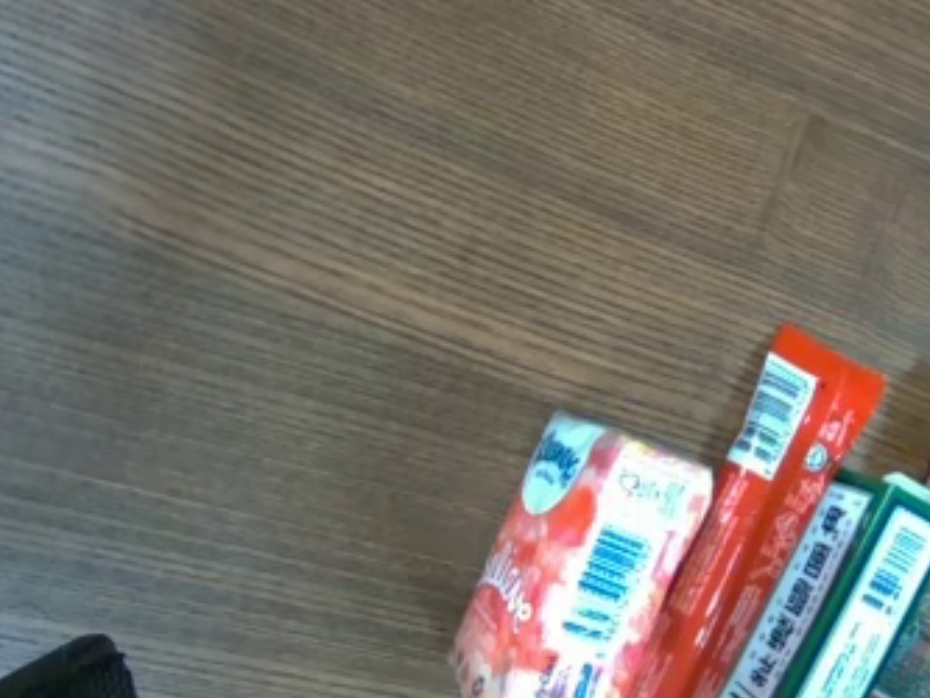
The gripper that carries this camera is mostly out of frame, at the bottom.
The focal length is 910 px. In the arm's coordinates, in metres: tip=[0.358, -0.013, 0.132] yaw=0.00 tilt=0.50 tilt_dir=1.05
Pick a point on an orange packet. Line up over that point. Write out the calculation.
Orange packet: pixel (615, 498)
Where the gripper would land: (436, 477)
Gap right in the picture ≈ 0.032 m
Gap up in the picture ≈ 0.003 m
Picture right, in the arm's axes = (cos(yaw), sin(yaw)) = (cos(0.00), sin(0.00)) = (1.000, 0.000)
Picture up, in the arm's axes = (-sin(yaw), cos(yaw)) = (0.000, 1.000)
Move = gap right × picture right + gap up × picture up = 0.032 × (1.000, 0.000) + 0.003 × (0.000, 1.000) = (0.032, 0.003) m
Target = tip + move = (0.358, -0.013) + (0.032, 0.003) = (0.390, -0.010) m
Length of the move = √(0.032² + 0.003²) = 0.032 m
Lined up before moving (within 0.02 m)? 0.032 ≥ 0.02, so no
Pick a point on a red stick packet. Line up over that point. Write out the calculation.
Red stick packet: pixel (819, 392)
Where the gripper would land: (436, 477)
Gap right in the picture ≈ 0.105 m
Gap up in the picture ≈ 0.022 m
Picture right, in the arm's axes = (cos(yaw), sin(yaw)) = (cos(0.00), sin(0.00)) = (1.000, 0.000)
Picture up, in the arm's axes = (-sin(yaw), cos(yaw)) = (0.000, 1.000)
Move = gap right × picture right + gap up × picture up = 0.105 × (1.000, 0.000) + 0.022 × (0.000, 1.000) = (0.105, 0.022) m
Target = tip + move = (0.358, -0.013) + (0.105, 0.022) = (0.463, 0.009) m
Length of the move = √(0.105² + 0.022²) = 0.107 m
Lined up before moving (within 0.02 m)? 0.107 ≥ 0.02, so no
